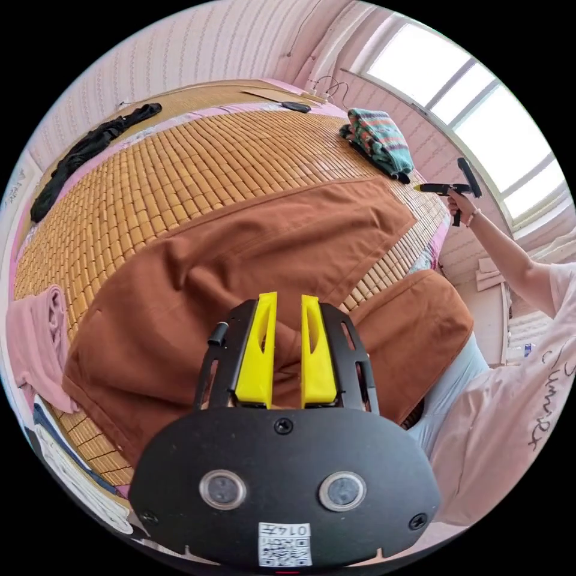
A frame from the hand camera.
what is distance of the surface at (x=182, y=345) to the camera
Answer:
around 7.9 inches
Tell me if the surface at (x=186, y=332) is nearer to the camera than 4 inches.
Answer:
no
Let me know the depth of the surface at (x=311, y=208).
Answer:
around 13.5 inches
I want to know how far the surface at (x=192, y=206) is from the camera.
Answer:
around 10.7 inches
